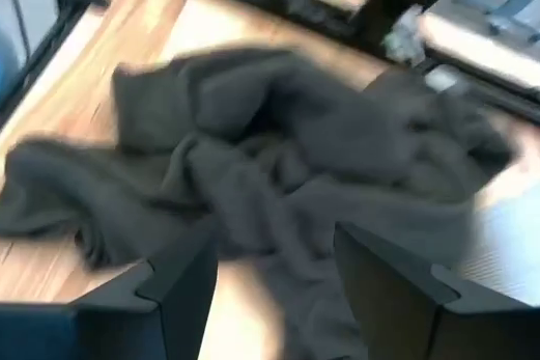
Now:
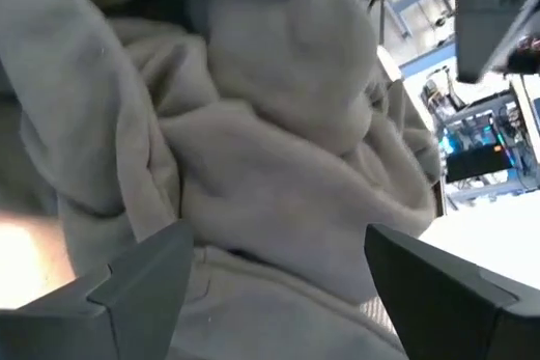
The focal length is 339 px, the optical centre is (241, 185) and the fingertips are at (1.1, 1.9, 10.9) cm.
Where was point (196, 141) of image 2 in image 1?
[305, 205]
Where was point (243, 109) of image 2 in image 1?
[325, 179]
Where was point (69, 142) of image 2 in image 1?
[245, 224]
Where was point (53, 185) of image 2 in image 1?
[239, 244]
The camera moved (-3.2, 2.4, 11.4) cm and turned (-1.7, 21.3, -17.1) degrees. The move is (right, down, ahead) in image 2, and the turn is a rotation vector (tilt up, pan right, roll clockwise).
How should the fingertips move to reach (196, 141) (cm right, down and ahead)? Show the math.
Same point in image 1: (305, 205)
Lens distortion: small
Without the rotation = (305, 205) rotated by (1.7, -21.3, 17.1) degrees = (172, 194)
Disparity in y = 194 - 141 = 53 px
Pixels from centre = 194 - 185 = 9 px
Depth = (focal length * move down - pixels from centre * move ahead) / disparity = (339 * 2.4 - 9 * 11.4) / 53 = (813.6 - 102.6) / 53 = 711 / 53 = 13.4 cm
Right of the camera = (x - centre x) * depth / focal length = (196 - 241) * 13.4 / 339 = -1.8 cm
Down from the camera = (y - centre y) * depth / focal length = (141 - 185) * 13.4 / 339 = -1.7 cm
From the fingertips = (right, down, depth) - fingertips = (-1.8, -1.7, 13.4) - (1.1, 1.9, 10.9) = (-2.9, -3.6, 2.5) cm
Is that point where the fingertips would close? no
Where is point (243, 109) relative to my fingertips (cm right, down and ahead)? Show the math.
Same point in image 1: (325, 179)
Lens distortion: small
Without the rotation = (325, 179) rotated by (1.7, -21.3, 17.1) degrees = (199, 175)
Disparity in y = 175 - 109 = 66 px
Pixels from centre = 175 - 185 = -10 px
Depth = (focal length * move down - pixels from centre * move ahead) / disparity = (339 * 2.4 - (-10) * 11.4) / 66 = (813.6 - (-114)) / 66 = 927.6 / 66 = 14.1 cm
Right of the camera = (x - centre x) * depth / focal length = (243 - 241) * 14.1 / 339 = 0.1 cm
Down from the camera = (y - centre y) * depth / focal length = (109 - 185) * 14.1 / 339 = -3.2 cm
From the fingertips = (right, down, depth) - fingertips = (0.1, -3.2, 14.1) - (1.1, 1.9, 10.9) = (-1.0, -5.1, 3.2) cm
Is that point where the fingertips would close? no
